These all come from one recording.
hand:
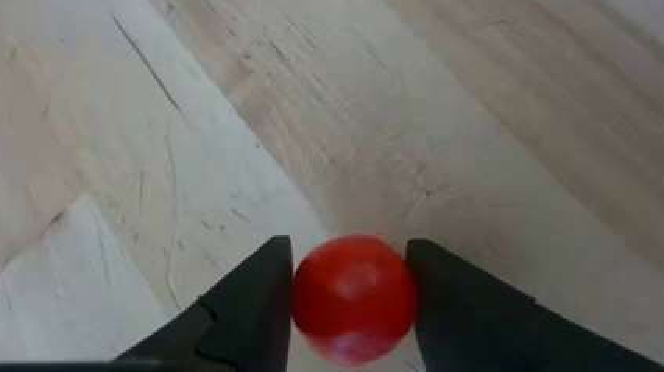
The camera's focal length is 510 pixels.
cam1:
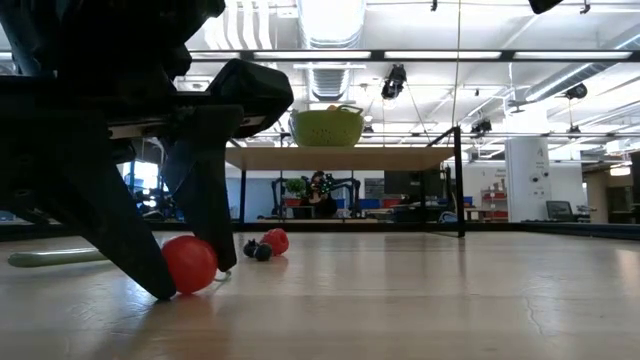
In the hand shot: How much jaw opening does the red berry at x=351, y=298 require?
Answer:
23 millimetres
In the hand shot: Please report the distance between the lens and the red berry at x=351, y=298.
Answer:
90 millimetres
